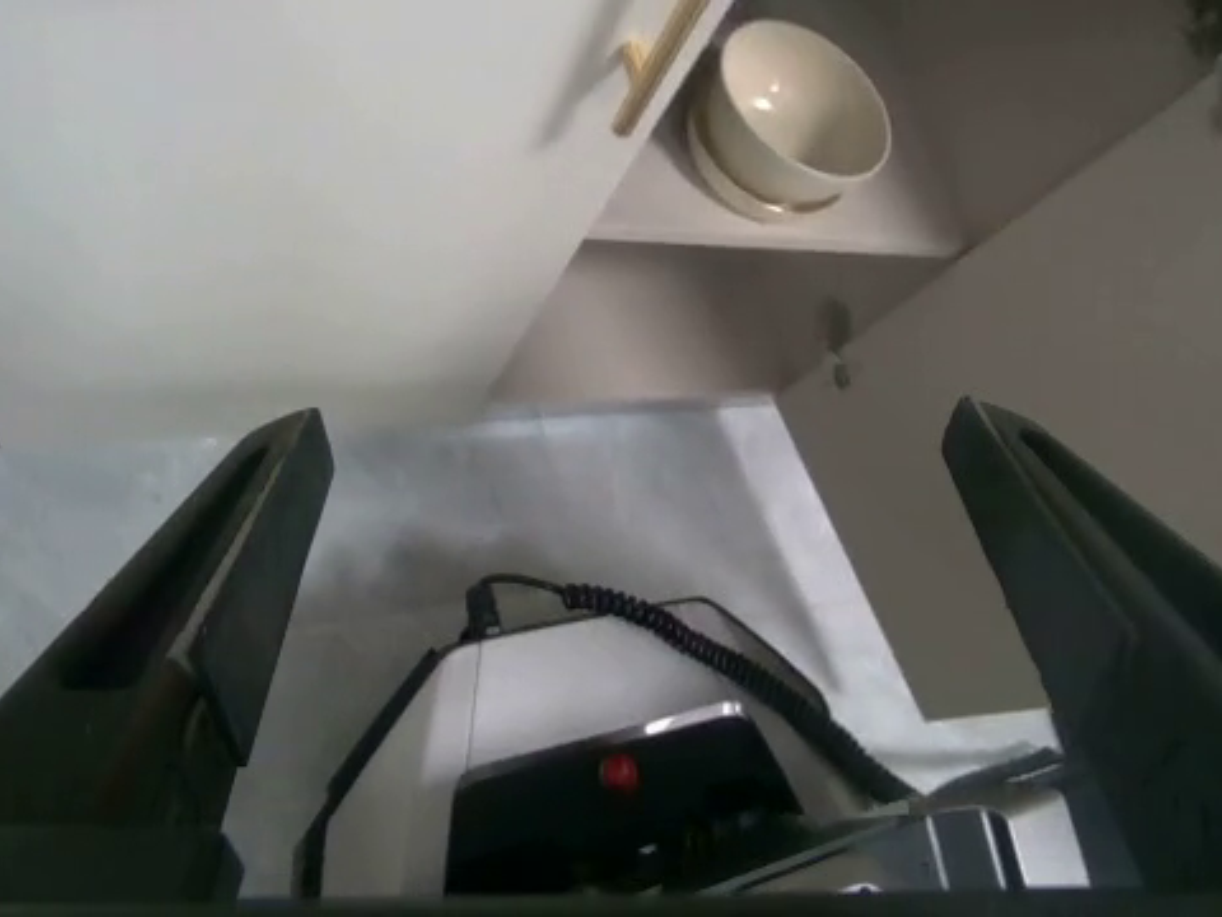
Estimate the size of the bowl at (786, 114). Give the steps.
Physical size ≈ 13.5 cm
Endpoints: (720, 48), (854, 182)
Apparent size = √((854 − 720)² + (182 − 48)²) = 190 px
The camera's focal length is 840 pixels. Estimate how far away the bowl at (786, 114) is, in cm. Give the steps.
Depth = focal length × physical size / apparent size = 840 × 13.5 / 190 = 59.7 cm
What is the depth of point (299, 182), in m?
0.44
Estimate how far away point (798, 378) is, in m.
0.91
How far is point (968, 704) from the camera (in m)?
0.79
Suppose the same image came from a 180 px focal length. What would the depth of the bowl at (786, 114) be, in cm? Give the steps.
Depth = focal length × physical size / apparent size = 180 × 13.5 / 190 = 12.8 cm
